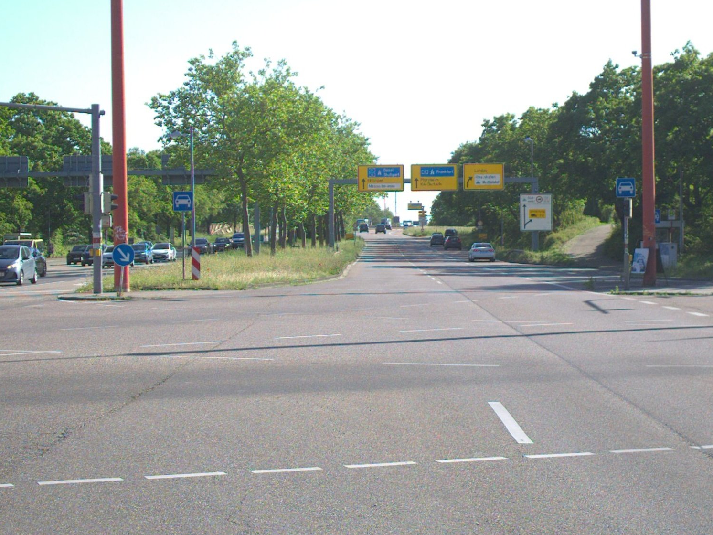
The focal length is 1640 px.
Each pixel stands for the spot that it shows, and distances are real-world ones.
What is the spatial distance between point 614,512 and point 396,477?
1913 millimetres

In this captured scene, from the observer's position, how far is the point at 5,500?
9800 millimetres

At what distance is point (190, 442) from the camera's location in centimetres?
1260

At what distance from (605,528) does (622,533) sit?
0.52ft

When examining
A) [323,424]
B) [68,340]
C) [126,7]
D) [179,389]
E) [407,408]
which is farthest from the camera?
[126,7]

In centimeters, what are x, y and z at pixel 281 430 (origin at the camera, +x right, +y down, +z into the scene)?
(-61, 132, 1338)

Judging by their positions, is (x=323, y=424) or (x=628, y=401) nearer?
(x=323, y=424)

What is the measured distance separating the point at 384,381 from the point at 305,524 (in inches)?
344

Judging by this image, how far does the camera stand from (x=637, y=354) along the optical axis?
2183cm

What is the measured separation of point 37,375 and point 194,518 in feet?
31.0

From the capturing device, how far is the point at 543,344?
24222 millimetres

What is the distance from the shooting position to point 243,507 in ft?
31.7

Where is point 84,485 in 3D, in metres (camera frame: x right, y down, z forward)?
(-1.74, 1.38, 10.47)

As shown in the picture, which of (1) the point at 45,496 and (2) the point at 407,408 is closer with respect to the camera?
(1) the point at 45,496

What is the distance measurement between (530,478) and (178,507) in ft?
8.12

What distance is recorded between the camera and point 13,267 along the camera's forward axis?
5957 centimetres

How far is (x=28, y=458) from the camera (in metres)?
11.8

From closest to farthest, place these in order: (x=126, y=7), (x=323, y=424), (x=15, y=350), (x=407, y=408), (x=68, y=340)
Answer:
1. (x=323, y=424)
2. (x=407, y=408)
3. (x=15, y=350)
4. (x=68, y=340)
5. (x=126, y=7)

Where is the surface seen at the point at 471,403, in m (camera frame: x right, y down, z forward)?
(1.09, 1.28, 15.51)

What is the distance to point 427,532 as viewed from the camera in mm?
8854

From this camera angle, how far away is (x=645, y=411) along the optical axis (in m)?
15.0

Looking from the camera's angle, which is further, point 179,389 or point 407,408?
point 179,389

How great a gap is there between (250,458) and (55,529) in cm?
310
